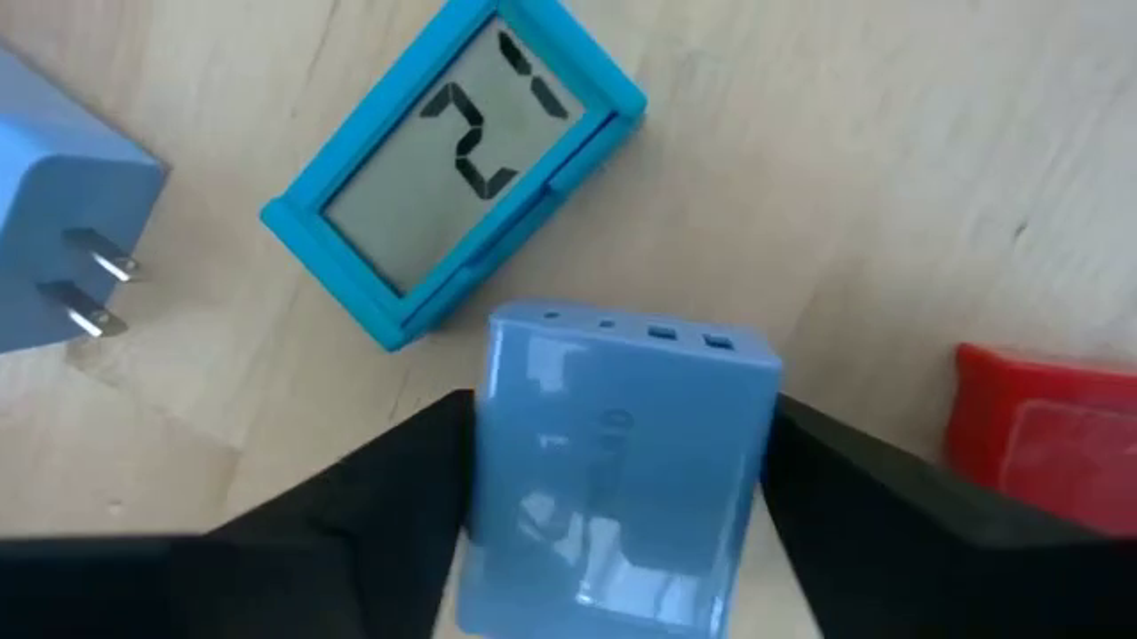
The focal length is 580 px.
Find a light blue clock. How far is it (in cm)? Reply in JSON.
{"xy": [453, 169], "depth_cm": 9.7}
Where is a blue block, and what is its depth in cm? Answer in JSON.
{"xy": [613, 471], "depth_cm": 8.4}
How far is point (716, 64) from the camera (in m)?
0.101
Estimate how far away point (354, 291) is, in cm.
10.1
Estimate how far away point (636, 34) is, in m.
0.102
